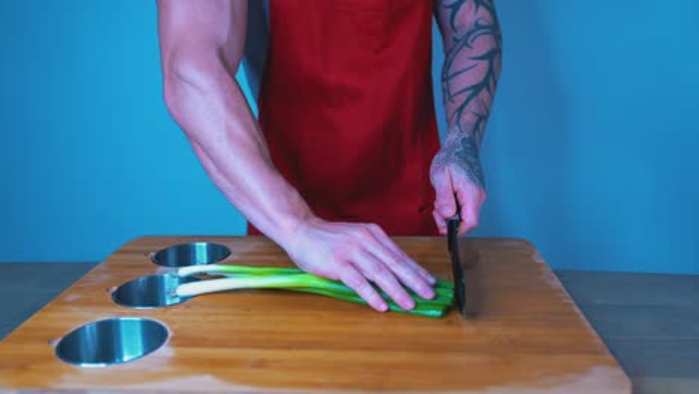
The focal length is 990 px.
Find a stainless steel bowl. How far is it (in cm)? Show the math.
Location: (111, 342)
Edge pixels: (56, 351), (168, 333)
Span in pixels = √((168 - 56)² + (351 - 333)²) = 113 px
Actual span ≈ 12.2 cm
Depth = focal length · actual span / span in pixels = 990 · 12.2 / 113 = 106.9 cm
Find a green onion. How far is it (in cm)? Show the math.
Location: (303, 285)
Edge pixels: (175, 273), (453, 300)
Span in pixels = √((453 - 175)² + (300 - 273)²) = 279 px
Actual span ≈ 31.9 cm
Depth = focal length · actual span / span in pixels = 990 · 31.9 / 279 = 113.2 cm
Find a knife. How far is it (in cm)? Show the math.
Location: (456, 260)
Edge pixels: (457, 203), (462, 314)
Span in pixels = √((462 - 457)² + (314 - 203)²) = 111 px
Actual span ≈ 13.5 cm
Depth = focal length · actual span / span in pixels = 990 · 13.5 / 111 = 120.4 cm
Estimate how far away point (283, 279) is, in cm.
113.5
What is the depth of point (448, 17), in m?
1.56
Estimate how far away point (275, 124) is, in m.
1.46
